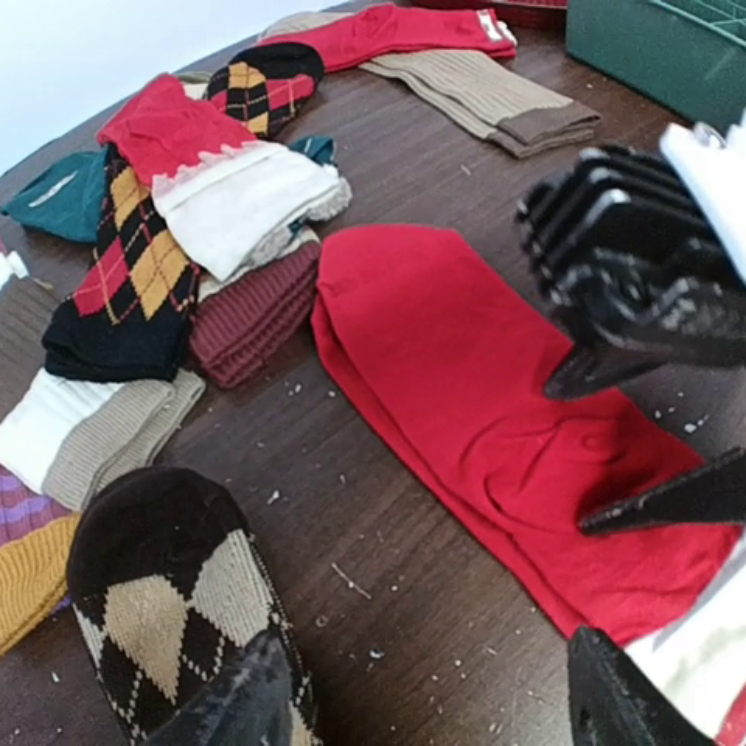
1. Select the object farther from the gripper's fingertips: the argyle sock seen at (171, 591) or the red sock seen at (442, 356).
The red sock
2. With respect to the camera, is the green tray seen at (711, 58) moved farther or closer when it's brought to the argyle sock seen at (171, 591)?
Closer
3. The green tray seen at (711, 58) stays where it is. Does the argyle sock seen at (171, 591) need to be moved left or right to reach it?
Right
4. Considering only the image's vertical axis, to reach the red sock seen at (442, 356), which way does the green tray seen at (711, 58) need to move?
Down
